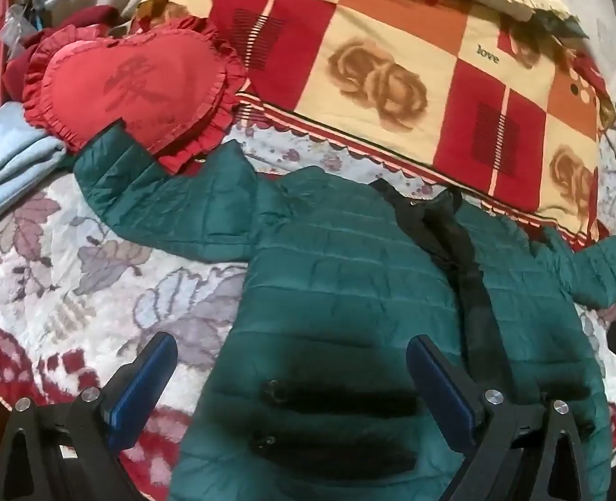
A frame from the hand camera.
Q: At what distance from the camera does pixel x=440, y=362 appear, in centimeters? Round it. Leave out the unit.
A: 9
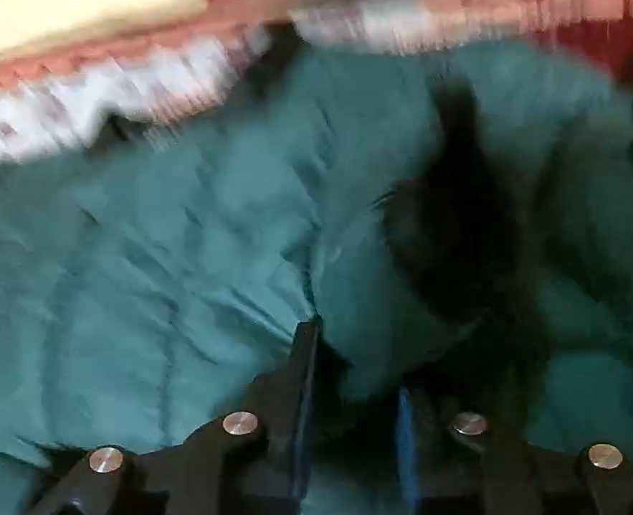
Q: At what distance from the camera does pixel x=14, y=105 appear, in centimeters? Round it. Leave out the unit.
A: 32
